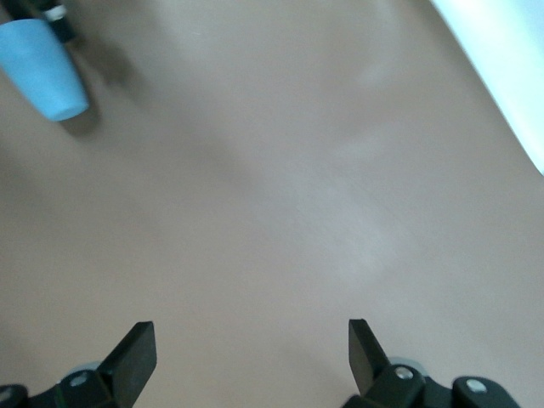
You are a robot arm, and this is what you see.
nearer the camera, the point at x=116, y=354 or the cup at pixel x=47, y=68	The point at x=116, y=354
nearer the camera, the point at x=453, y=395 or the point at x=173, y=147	The point at x=453, y=395
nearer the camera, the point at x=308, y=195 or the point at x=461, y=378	The point at x=461, y=378
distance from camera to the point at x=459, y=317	53.6 cm
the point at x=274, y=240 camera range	50.5 cm
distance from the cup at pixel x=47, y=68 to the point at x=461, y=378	49.8 cm
